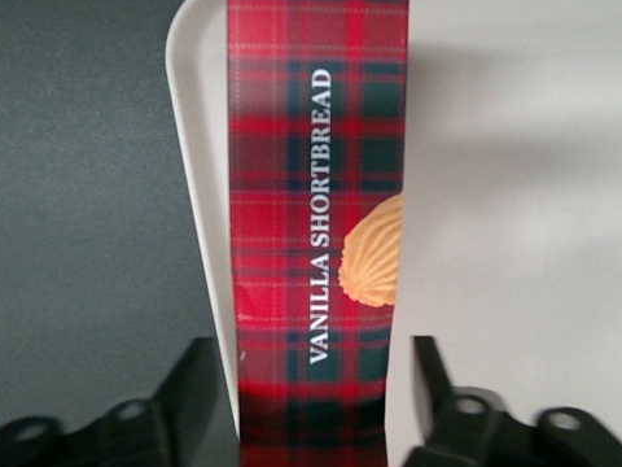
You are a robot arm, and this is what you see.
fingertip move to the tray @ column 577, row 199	right: 11.7 cm, then up: 3.7 cm, then forward: 7.0 cm
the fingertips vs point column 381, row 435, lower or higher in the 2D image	higher
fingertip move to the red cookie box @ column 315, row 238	right: 0.5 cm, then up: 4.8 cm, then back: 3.8 cm
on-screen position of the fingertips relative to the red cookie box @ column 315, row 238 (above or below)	below
